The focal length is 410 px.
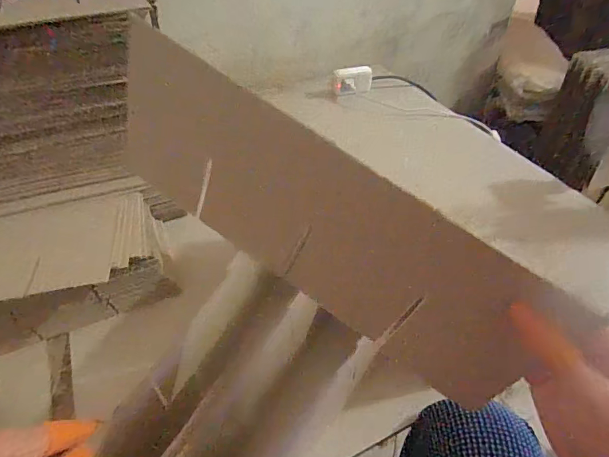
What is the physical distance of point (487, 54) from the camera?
1.245 meters

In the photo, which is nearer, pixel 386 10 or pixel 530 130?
pixel 386 10

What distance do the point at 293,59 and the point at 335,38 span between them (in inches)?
5.10

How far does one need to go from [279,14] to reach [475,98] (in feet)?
2.375

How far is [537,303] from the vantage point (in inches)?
9.41

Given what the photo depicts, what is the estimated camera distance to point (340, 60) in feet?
3.551

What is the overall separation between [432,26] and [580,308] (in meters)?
1.086

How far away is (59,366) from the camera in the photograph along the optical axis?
0.507 metres

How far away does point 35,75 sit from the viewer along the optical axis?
0.542 m

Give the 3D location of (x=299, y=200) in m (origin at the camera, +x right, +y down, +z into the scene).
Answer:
(-0.004, -0.021, 0.299)

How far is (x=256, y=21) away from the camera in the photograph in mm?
960

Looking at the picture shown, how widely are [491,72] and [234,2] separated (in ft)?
2.718

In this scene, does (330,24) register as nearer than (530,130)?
Yes

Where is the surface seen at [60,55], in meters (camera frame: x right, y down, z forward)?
(-0.319, -0.226, 0.534)

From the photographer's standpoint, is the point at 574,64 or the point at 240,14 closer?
the point at 240,14

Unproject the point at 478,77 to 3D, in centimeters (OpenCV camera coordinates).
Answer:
(54.6, -47.6, 128.1)

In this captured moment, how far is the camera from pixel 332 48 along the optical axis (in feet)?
3.480

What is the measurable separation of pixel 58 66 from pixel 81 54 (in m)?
0.036

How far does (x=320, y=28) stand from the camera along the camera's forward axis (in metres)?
1.025

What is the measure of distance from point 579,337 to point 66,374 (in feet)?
1.768

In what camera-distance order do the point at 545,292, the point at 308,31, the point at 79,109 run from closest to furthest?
the point at 545,292 < the point at 79,109 < the point at 308,31

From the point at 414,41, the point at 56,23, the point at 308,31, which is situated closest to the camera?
the point at 56,23

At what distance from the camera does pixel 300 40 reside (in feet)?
3.321
